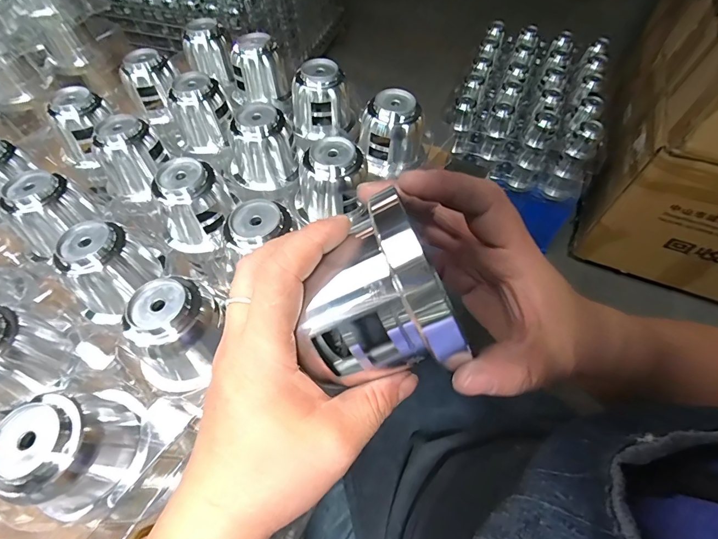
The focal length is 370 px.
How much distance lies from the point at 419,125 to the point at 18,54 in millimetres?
610

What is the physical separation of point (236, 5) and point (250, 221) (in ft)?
5.796

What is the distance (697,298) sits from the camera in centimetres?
137.8

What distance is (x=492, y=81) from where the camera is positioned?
128.3 centimetres

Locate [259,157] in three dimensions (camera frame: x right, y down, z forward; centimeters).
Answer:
(-11.2, -12.6, 41.5)

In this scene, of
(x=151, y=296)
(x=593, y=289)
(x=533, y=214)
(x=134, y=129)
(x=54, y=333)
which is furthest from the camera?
(x=593, y=289)

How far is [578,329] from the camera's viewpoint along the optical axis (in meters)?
0.173

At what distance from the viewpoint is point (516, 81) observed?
119.2 centimetres

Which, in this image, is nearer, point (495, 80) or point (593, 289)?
point (495, 80)

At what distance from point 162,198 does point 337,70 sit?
0.263 metres

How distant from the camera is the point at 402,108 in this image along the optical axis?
1.356 ft

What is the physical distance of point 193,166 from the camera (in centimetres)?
36.0

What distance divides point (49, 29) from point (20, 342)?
0.558 metres

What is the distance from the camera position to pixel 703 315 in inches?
56.00

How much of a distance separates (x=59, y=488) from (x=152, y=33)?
78.29 inches

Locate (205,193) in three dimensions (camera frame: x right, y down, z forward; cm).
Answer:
(-15.4, -7.6, 36.6)

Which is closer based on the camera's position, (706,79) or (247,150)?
(247,150)

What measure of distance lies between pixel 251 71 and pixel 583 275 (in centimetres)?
146.3

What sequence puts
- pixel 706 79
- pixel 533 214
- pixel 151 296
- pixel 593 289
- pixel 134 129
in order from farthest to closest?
1. pixel 593 289
2. pixel 533 214
3. pixel 706 79
4. pixel 134 129
5. pixel 151 296

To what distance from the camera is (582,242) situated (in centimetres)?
131.2

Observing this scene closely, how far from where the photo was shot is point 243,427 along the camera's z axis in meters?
0.141

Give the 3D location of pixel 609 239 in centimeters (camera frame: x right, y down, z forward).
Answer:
(82.0, -10.0, 125.2)

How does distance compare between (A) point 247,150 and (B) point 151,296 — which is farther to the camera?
(A) point 247,150
